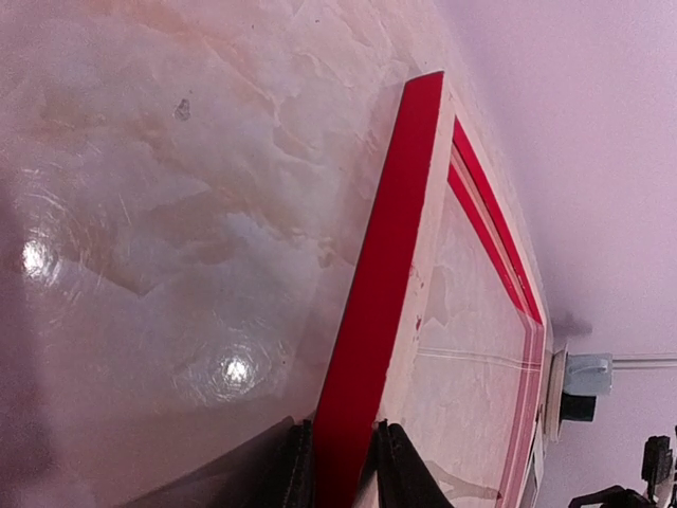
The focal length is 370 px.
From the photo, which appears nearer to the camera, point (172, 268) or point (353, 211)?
point (172, 268)

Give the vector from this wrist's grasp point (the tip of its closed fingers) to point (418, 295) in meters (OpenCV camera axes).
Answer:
(0.024, -0.038, 0.023)

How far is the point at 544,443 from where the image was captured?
593mm

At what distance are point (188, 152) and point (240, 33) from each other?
40mm

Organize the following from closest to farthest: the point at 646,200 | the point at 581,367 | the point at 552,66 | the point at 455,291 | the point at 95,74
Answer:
the point at 95,74
the point at 455,291
the point at 552,66
the point at 646,200
the point at 581,367

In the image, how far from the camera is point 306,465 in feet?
0.261

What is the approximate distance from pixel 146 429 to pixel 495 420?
280 mm

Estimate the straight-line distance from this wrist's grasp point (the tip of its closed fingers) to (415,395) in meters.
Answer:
0.066

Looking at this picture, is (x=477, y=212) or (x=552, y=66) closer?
(x=477, y=212)

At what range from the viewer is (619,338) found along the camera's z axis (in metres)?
0.647

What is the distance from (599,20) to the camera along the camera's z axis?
0.199 meters

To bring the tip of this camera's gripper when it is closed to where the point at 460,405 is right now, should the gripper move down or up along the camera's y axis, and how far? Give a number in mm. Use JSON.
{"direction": "down", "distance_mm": 36}

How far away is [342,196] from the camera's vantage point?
11.9 cm

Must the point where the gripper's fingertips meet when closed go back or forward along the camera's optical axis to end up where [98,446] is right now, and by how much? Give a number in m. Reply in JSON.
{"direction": "back", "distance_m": 0.040}

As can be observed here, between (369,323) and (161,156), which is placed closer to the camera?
(161,156)

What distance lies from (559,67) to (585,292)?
16.73 inches

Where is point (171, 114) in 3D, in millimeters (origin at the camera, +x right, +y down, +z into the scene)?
(-37, -31, 73)

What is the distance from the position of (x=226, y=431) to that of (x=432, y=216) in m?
0.095

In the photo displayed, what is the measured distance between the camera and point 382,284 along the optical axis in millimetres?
115

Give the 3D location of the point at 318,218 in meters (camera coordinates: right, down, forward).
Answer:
(-0.006, -0.011, 0.110)

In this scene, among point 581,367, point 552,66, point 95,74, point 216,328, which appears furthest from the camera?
point 581,367

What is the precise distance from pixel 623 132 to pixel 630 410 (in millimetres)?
765

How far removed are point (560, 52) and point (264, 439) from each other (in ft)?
1.080

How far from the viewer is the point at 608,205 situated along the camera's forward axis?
0.362m

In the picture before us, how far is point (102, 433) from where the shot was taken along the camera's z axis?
0.056 m

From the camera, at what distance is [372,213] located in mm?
132

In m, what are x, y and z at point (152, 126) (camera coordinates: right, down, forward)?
(-0.039, -0.027, 0.069)
